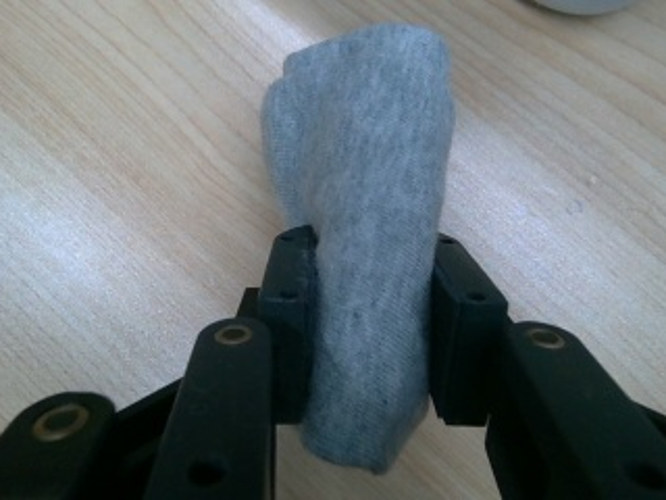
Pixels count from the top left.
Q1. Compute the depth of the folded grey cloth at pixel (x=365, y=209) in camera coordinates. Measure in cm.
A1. 8.1

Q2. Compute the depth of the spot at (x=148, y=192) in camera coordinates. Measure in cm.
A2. 12.8

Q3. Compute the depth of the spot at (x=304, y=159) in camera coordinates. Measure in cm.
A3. 9.5

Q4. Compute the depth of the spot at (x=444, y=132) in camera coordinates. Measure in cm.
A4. 8.6

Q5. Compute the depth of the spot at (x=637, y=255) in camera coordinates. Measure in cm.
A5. 13.5

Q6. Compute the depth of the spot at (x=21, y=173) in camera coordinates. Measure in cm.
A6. 12.7

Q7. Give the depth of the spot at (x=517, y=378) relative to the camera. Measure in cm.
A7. 6.4

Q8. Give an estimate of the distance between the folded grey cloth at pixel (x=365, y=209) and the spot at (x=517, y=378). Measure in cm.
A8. 3.6

